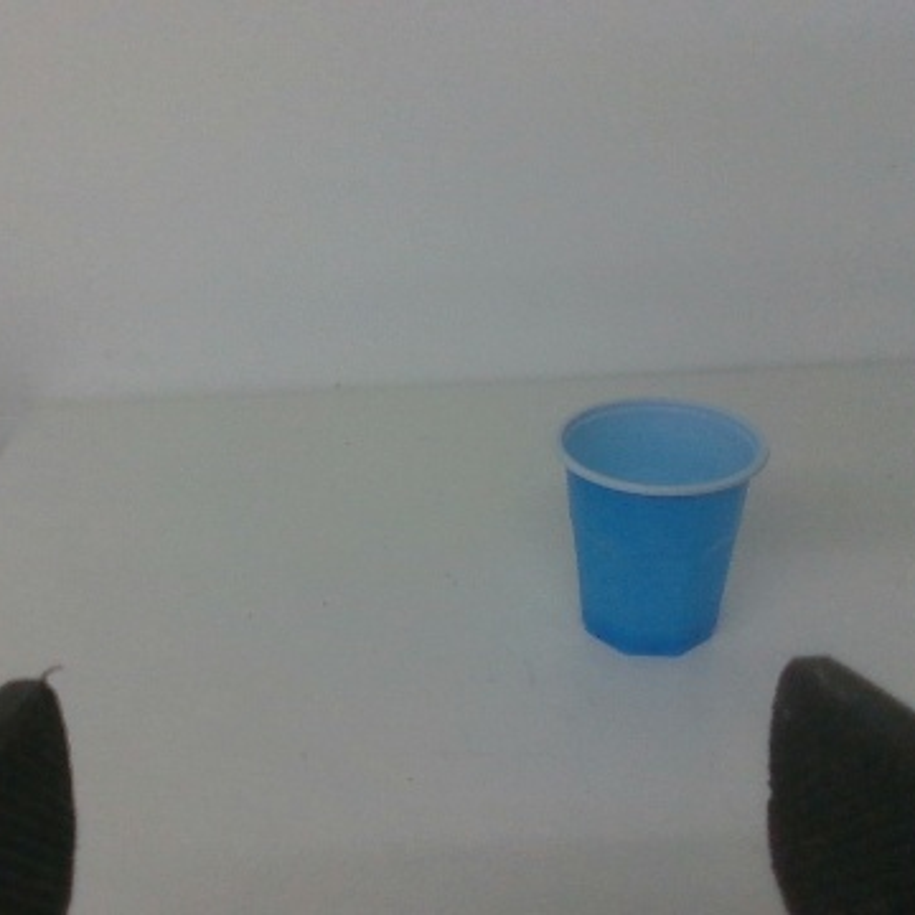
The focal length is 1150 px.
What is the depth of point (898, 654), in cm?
40.5
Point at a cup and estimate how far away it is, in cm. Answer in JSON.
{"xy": [664, 456], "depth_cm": 42.5}
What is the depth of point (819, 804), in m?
0.11
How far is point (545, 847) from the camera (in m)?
0.34
